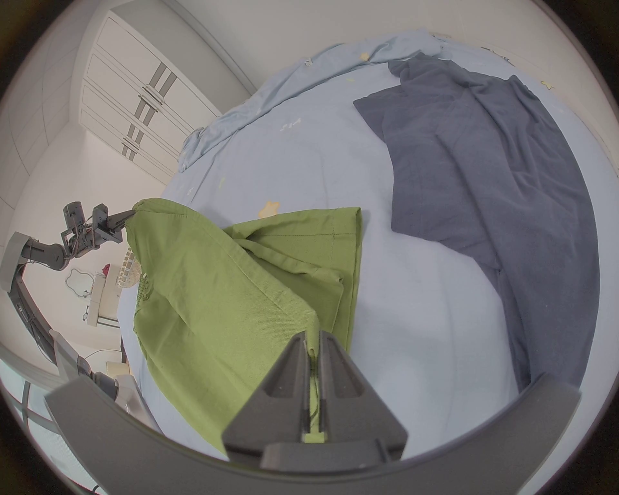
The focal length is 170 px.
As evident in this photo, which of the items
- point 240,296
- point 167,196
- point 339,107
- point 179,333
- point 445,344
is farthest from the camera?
point 167,196

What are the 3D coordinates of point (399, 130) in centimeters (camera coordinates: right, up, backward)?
(11.0, 14.1, -15.9)

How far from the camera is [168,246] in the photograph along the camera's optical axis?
215mm

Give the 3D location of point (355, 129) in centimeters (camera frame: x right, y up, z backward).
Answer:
(6.8, 17.1, -20.6)

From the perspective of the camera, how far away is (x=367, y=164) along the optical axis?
0.17 metres

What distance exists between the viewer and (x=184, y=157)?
78.8 cm

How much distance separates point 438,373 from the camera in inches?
2.88

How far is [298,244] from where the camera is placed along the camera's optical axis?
0.16m

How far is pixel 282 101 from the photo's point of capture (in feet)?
1.39

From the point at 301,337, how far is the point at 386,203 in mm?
128

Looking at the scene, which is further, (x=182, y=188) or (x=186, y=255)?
(x=182, y=188)

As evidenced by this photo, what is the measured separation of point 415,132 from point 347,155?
8.6cm

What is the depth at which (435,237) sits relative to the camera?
0.10 meters

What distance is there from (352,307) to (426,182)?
0.12 meters

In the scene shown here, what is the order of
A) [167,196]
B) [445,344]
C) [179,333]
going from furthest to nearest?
[167,196] > [179,333] > [445,344]

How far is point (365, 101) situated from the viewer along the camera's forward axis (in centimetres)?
22.0

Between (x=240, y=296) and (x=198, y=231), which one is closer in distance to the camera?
(x=240, y=296)

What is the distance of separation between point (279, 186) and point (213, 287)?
0.16 metres

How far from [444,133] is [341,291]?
0.19m

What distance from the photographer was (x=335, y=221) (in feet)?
0.47

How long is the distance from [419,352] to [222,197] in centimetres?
37.1

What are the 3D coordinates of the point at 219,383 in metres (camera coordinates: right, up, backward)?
(-0.093, -0.141, -0.130)
